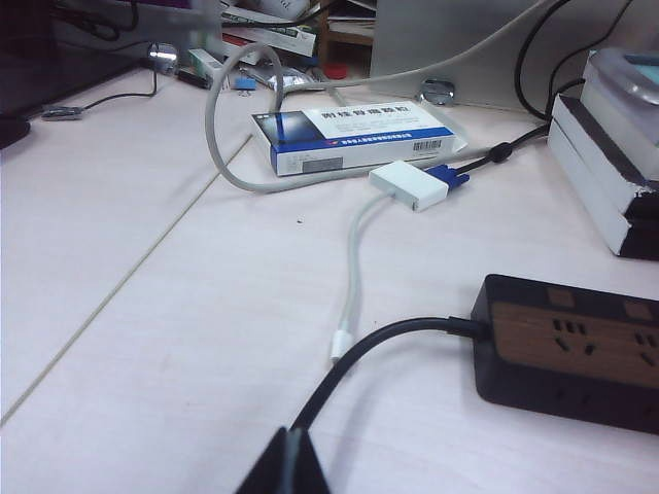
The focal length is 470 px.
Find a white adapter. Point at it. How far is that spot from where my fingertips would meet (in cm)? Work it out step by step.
Where the fingertips would meet: at (292, 435), depth ≈ 9.5 cm
White adapter: at (417, 189), depth ≈ 39.5 cm
Ahead = object depth − fingertip depth = 39.5 − 9.5 = 30.0 cm
Right of the fingertips ≈ 7.6 cm
Down from the fingertips ≈ -8.7 cm
Total distance = √(ahead² + right² + down²) = √(30.0² + 7.6² + (-8.7)²) = 32.1 cm
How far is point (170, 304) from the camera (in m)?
0.291
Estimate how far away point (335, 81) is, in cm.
60.7
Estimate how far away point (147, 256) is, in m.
0.325
